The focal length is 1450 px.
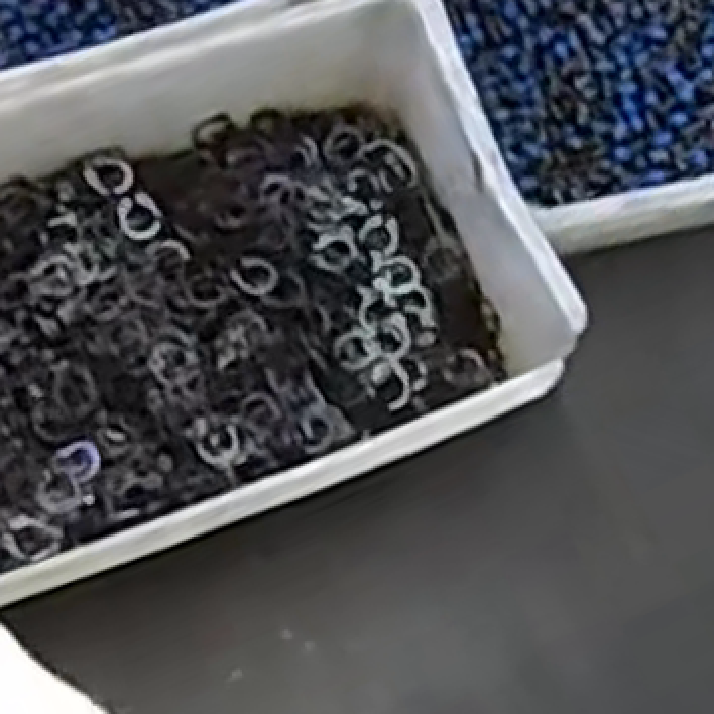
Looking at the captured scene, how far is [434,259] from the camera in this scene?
0.446m

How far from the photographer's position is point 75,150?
439 mm

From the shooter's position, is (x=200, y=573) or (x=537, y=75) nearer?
(x=200, y=573)

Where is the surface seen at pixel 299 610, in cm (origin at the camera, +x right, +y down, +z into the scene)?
(-1.6, 7.2, 41.7)

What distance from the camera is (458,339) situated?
44.2cm

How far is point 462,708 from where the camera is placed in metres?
0.410

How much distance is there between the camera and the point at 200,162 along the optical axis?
45.7cm

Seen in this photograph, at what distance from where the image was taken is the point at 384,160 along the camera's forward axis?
45.8 centimetres

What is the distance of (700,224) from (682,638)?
136 mm

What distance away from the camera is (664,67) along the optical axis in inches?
19.03

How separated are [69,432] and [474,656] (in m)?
0.133

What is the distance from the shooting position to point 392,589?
42.1cm

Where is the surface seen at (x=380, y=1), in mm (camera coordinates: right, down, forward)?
(7, -107, 439)

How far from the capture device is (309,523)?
42.5 cm

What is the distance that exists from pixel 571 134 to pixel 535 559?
143 mm

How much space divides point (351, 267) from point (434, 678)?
12.4cm

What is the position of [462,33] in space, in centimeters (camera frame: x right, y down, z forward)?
(3.5, -10.8, 48.3)

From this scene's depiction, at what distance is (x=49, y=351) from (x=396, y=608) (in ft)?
0.408

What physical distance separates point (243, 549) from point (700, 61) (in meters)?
0.222

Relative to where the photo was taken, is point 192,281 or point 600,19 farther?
point 600,19

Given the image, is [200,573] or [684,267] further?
[684,267]
